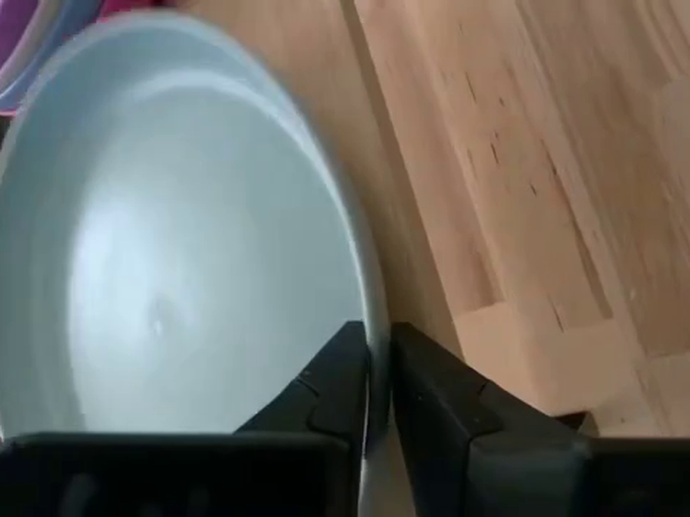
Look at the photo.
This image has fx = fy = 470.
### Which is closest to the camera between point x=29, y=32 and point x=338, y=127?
point x=338, y=127

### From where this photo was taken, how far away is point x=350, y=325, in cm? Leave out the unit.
10.1

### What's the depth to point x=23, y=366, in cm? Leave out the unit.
17.4

